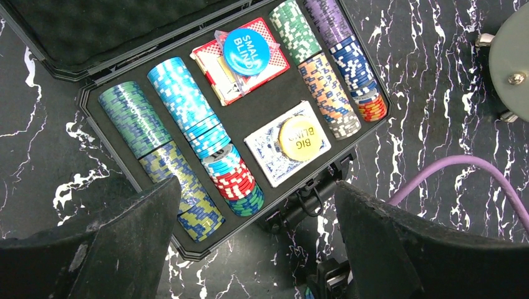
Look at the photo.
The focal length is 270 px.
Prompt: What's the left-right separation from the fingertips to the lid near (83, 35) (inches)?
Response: 6.3 in left.

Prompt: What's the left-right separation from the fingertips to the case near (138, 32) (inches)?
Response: 4.7 in left.

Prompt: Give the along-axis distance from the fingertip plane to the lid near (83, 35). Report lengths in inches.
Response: About 6.2 in.

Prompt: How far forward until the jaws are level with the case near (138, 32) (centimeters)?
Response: About 18.2 cm.

